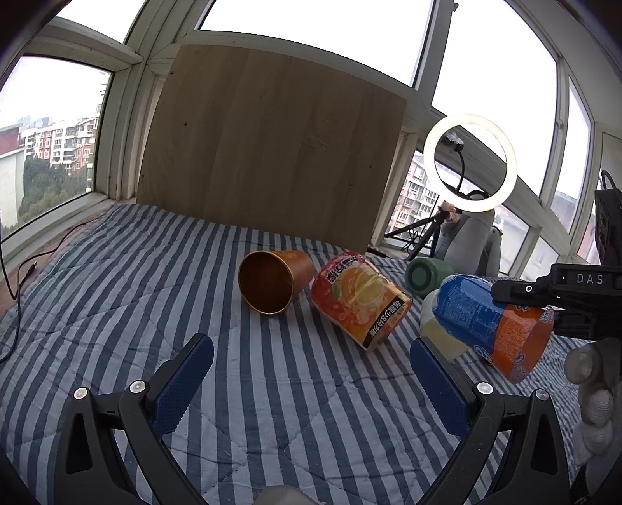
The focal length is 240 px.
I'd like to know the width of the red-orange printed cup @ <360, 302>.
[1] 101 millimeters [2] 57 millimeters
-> 1
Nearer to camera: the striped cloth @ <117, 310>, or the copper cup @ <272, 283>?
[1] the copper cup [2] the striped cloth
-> 2
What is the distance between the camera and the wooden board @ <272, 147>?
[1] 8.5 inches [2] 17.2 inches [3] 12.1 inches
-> 2
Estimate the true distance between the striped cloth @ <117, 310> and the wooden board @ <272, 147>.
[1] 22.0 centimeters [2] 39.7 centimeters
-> 2
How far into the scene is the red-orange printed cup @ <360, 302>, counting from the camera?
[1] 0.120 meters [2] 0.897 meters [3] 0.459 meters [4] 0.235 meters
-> 4
